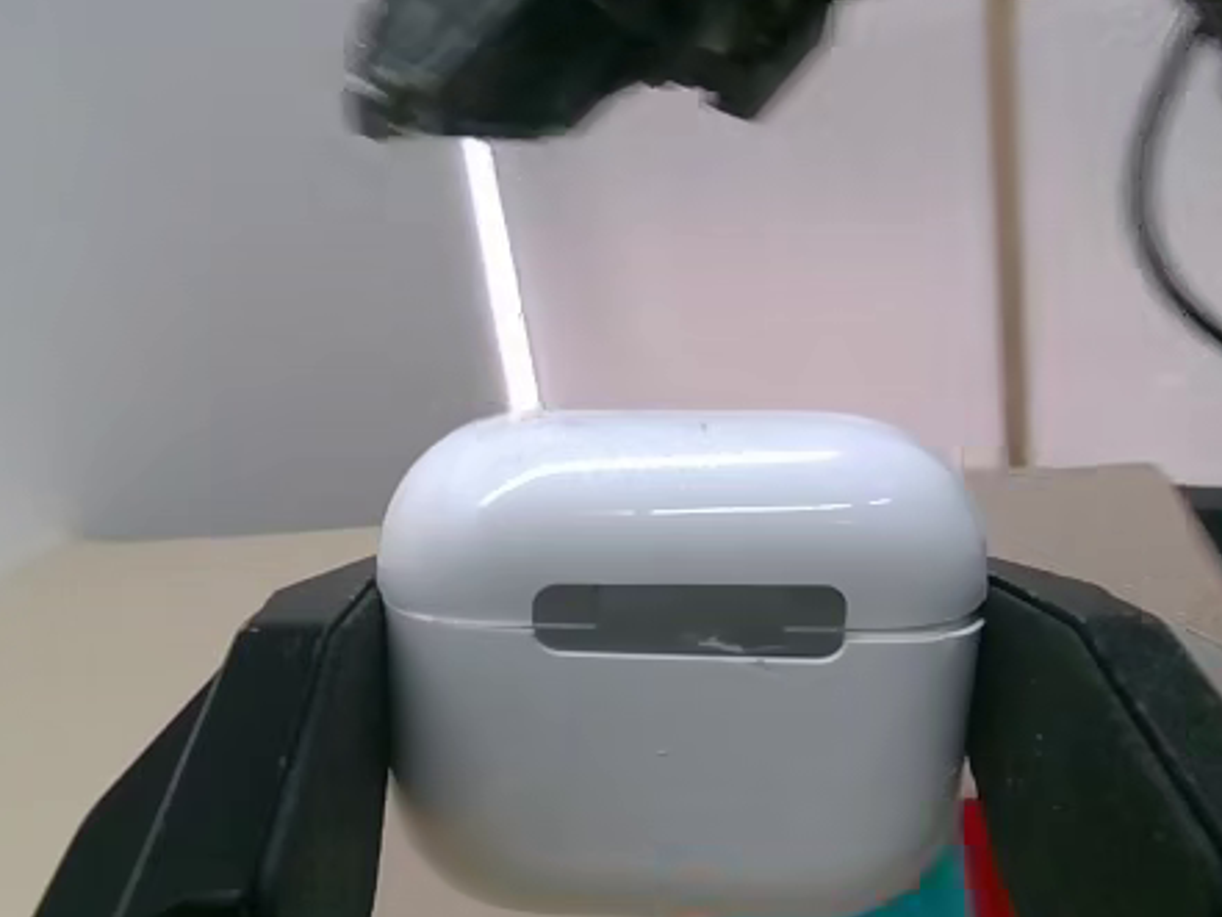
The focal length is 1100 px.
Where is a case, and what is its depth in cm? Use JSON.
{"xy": [683, 646], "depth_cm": 8.7}
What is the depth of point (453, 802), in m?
0.09
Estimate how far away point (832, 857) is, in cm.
9.1
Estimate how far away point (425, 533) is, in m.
0.09
